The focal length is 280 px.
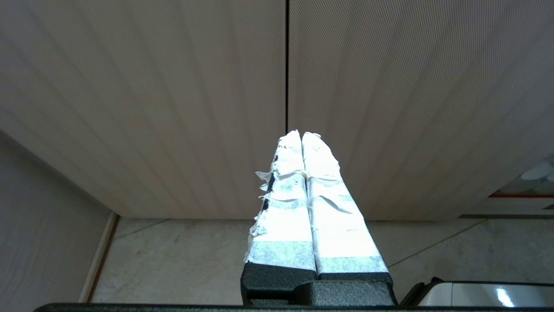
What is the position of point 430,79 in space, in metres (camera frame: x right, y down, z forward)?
(0.176, -0.090, 0.322)

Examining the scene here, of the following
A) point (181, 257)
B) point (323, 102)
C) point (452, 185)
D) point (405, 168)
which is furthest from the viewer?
point (181, 257)

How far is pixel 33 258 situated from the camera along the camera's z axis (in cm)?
54.4

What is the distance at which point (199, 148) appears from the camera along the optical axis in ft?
1.484

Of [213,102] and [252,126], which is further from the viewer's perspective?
[252,126]

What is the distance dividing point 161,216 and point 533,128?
0.769 m

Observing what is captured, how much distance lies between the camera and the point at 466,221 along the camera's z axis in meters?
0.777

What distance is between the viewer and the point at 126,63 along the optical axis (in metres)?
0.310

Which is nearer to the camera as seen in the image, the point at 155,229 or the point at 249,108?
the point at 249,108

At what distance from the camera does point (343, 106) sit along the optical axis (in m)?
0.360

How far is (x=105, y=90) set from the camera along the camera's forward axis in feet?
1.140

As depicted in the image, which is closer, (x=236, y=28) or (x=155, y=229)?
(x=236, y=28)

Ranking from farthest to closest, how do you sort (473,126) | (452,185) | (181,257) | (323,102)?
(181,257), (452,185), (473,126), (323,102)

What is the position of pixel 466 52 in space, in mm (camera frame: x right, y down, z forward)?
(196, -110, 290)

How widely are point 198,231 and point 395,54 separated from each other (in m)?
0.671

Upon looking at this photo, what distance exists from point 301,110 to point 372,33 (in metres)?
0.127

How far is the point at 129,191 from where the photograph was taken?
23.60 inches

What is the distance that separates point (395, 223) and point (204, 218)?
0.522m

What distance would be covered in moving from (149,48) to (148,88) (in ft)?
0.197

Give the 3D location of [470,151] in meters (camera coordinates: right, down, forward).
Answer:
(0.311, -0.011, 0.451)

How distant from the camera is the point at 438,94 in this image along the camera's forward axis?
13.42 inches

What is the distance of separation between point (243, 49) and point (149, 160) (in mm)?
296

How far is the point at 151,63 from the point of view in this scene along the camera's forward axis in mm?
310
